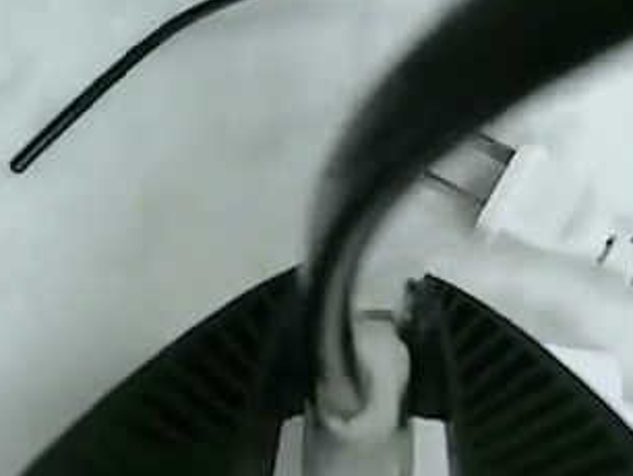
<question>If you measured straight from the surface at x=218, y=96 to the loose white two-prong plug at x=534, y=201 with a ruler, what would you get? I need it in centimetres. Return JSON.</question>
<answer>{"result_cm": 7.4}</answer>
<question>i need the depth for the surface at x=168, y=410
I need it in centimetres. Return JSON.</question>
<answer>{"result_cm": 10.7}</answer>
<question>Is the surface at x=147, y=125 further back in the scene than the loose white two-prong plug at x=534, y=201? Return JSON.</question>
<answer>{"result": true}</answer>
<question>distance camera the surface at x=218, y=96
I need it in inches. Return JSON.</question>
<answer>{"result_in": 8.1}</answer>
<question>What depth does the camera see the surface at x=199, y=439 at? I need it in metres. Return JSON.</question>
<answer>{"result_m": 0.102}</answer>
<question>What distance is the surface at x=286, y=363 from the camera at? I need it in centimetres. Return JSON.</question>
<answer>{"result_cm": 12.1}</answer>
